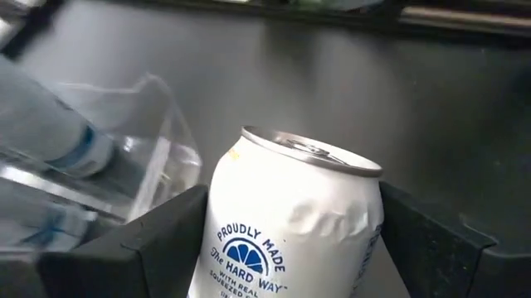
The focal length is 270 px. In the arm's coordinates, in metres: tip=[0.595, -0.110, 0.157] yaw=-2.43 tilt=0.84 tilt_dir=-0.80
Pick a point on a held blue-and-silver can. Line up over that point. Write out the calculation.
Held blue-and-silver can: at (289, 228)
Where the gripper would land: (292, 198)
Offset right in the picture ≈ -0.002 m
Offset up in the picture ≈ -0.017 m
Picture right, in the arm's axes = (cos(yaw), sin(yaw)) = (cos(-2.43), sin(-2.43)) = (-0.757, -0.653)
Picture up, in the arm's axes = (-sin(yaw), cos(yaw)) = (0.653, -0.757)
Move = offset right * picture right + offset up * picture up = -0.002 * (-0.757, -0.653) + (-0.017) * (0.653, -0.757) = (-0.010, 0.014) m
Target = tip + move = (0.595, -0.110) + (-0.010, 0.014) = (0.585, -0.096) m
Length of the move = sqrt((-0.010)^2 + 0.014^2) = 0.017 m
Lined up before moving (within 0.02 m)? 0.017 < 0.02, so yes
